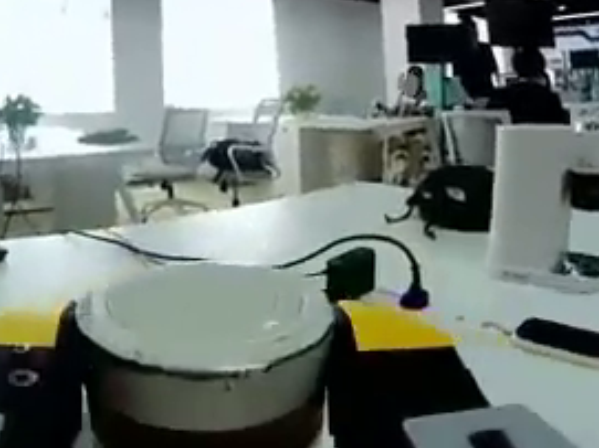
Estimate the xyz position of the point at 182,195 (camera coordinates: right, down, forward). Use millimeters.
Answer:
(-984, -234, 3860)

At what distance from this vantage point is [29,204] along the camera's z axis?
2.698 meters

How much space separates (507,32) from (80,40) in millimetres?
4046

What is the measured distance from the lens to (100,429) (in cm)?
9.5

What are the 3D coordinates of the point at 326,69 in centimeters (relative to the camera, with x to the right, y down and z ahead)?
(38.6, -201.2, 591.7)

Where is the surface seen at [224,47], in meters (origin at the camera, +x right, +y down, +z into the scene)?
(-0.887, -2.140, 5.310)

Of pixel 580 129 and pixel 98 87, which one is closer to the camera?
pixel 580 129

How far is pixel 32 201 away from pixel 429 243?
2723 millimetres

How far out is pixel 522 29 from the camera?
2.674 metres

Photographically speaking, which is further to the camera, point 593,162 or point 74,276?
point 74,276

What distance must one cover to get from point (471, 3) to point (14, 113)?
5899mm

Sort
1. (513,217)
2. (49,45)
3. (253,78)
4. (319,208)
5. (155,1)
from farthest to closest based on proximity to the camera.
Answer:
(253,78) > (155,1) > (49,45) > (319,208) > (513,217)

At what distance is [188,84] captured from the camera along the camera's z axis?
5103 mm

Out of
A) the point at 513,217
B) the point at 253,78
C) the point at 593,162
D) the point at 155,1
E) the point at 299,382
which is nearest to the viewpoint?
the point at 299,382

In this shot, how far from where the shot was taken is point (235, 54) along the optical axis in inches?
212.90

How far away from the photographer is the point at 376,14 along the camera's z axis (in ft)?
20.344

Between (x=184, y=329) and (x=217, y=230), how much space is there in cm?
85.1

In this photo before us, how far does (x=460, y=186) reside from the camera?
87.9 cm

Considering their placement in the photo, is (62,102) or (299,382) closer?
(299,382)

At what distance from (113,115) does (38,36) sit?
1.180m

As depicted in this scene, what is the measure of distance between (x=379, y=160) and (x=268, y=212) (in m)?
3.065

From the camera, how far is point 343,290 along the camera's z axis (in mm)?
598

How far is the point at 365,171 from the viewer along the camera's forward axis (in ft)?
13.270
